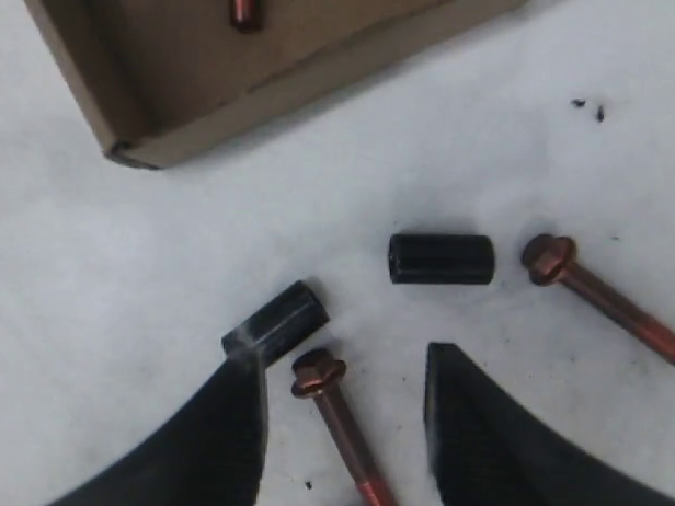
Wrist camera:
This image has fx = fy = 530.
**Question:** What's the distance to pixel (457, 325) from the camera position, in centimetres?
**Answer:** approximately 19.9 cm

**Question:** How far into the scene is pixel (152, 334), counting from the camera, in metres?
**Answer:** approximately 0.190 m

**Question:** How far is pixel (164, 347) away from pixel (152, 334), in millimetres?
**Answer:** approximately 6 mm

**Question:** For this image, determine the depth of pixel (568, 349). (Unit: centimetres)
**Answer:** approximately 20.4 cm

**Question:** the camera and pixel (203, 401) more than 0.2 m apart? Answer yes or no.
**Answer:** no

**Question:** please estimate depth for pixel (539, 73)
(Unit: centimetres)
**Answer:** approximately 19.6 cm

